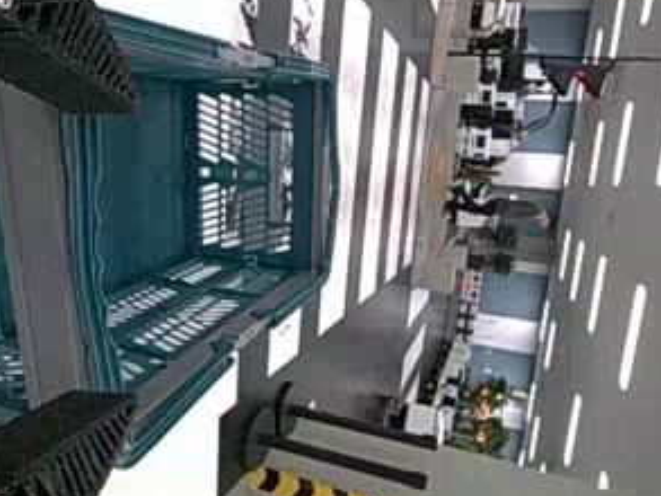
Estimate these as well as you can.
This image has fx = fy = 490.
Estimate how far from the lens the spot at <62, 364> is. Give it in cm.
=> Around 21cm.
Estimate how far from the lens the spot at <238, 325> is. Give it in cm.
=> Around 35cm.
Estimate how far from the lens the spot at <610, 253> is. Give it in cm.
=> Around 740cm.
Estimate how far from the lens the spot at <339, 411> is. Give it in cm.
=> Around 404cm.
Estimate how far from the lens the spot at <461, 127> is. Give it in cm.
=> Around 866cm.
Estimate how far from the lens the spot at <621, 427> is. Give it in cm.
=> Around 561cm.
